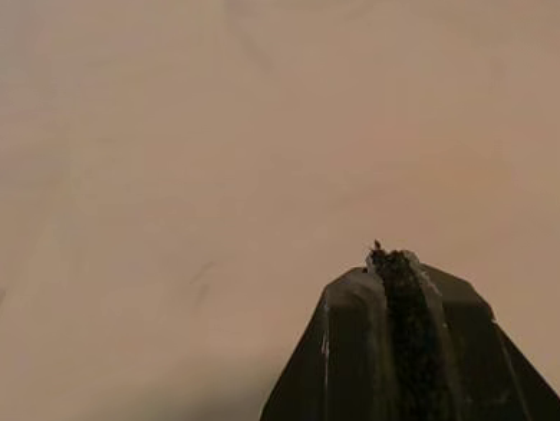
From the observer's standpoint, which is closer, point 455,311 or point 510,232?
point 455,311

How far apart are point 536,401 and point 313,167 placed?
165 mm

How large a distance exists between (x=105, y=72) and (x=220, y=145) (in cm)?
5.5

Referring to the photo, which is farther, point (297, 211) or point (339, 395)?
point (297, 211)

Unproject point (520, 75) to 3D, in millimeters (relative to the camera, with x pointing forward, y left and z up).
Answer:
(238, -102, 57)

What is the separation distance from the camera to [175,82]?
23.4cm

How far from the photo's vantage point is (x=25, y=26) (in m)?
0.246

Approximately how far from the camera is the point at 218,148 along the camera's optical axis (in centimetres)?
22.3

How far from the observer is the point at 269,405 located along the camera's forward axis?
0.070 meters

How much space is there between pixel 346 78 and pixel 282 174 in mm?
52

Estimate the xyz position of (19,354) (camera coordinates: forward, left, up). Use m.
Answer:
(0.200, 0.087, -0.048)

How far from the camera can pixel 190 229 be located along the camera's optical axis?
0.691ft

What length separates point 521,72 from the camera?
239mm

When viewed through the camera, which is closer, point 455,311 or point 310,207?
point 455,311

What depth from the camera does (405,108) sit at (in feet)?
0.766

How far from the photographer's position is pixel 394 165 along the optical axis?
224 mm

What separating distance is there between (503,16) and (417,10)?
3.8 centimetres

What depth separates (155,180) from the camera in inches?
8.55

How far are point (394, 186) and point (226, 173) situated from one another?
0.210 ft

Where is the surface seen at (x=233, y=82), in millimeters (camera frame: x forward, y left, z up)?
(236, 18, 51)

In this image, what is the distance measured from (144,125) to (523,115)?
15.1 cm
